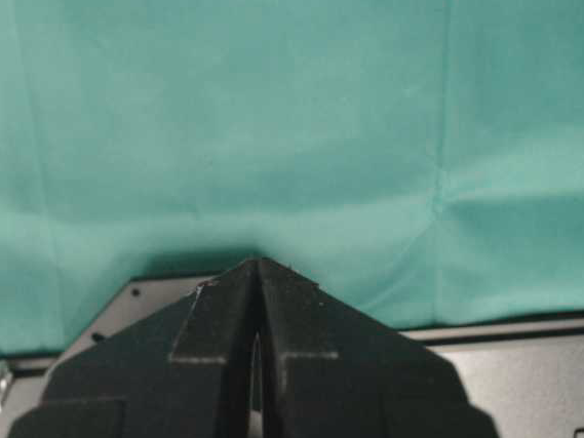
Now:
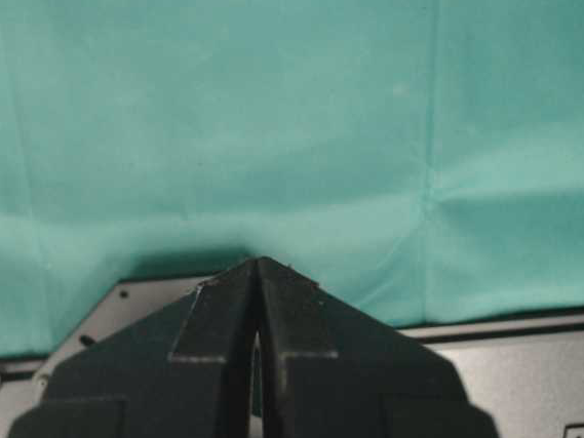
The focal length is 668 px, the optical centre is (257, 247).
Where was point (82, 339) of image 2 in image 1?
[94, 336]
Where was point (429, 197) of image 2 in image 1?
[439, 198]
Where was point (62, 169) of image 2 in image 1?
[75, 168]
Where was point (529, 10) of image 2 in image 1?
[540, 13]
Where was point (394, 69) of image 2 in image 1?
[405, 71]
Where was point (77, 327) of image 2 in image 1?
[89, 325]
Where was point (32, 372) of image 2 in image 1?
[44, 369]
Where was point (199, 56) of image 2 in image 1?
[212, 58]
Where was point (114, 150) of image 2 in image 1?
[127, 150]
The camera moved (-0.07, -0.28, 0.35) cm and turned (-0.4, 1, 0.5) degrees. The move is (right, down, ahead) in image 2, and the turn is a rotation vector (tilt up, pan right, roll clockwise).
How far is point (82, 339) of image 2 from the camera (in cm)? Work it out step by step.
Match in image 1: (94, 336)
Lens distortion: small
Corrected for the turn = (94, 336) rotated by (0.4, -1, -0.5) degrees = (83, 333)
Parallax in y = 333 − 339 = -6 px, too small to triangulate
Depth ≈ 43.8 cm
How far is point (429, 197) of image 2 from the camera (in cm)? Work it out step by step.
Match in image 1: (439, 198)
Lens distortion: small
Corrected for the turn = (439, 198) rotated by (0.4, -1, -0.5) degrees = (426, 192)
Parallax in y = 192 − 197 = -5 px, too small to triangulate
Depth ≈ 44.2 cm
